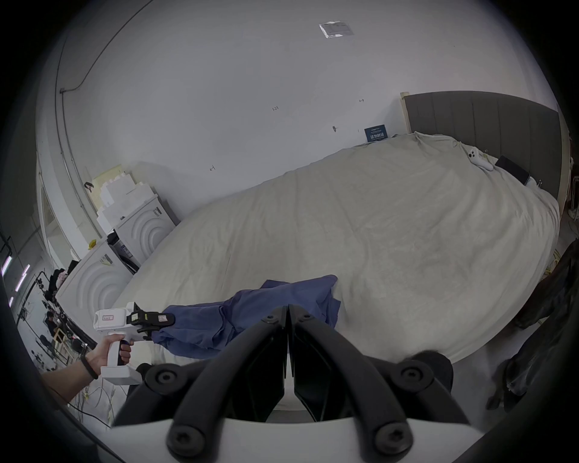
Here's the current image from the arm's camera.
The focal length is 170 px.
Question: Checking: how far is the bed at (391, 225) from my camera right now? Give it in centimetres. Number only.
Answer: 36.2

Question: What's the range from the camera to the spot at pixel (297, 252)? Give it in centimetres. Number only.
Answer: 42.0

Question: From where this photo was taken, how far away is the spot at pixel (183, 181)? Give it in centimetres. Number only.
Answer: 129.3

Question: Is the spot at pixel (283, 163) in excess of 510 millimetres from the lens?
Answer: Yes.

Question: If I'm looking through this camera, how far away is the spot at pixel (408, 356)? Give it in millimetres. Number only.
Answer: 154

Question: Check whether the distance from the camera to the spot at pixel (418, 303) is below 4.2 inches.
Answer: No.

